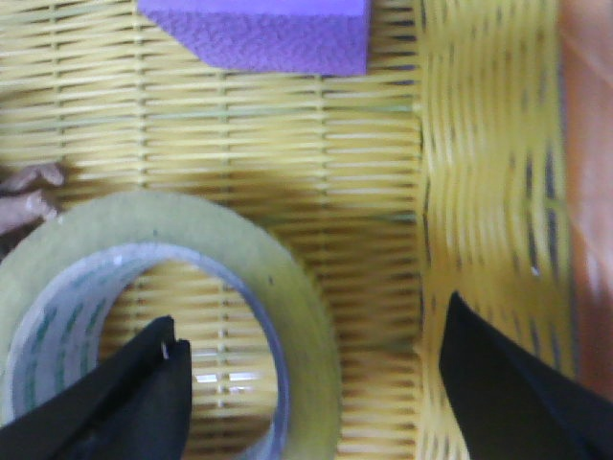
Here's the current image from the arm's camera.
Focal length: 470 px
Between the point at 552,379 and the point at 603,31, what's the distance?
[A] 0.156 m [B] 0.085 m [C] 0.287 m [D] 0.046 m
B

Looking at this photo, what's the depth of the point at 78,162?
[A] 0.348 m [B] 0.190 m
B

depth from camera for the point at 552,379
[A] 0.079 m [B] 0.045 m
A

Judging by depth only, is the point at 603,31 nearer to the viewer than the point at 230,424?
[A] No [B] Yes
B

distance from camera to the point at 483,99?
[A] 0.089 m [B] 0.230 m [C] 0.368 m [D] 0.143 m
D

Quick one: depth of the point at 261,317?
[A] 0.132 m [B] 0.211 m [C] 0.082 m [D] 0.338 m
A

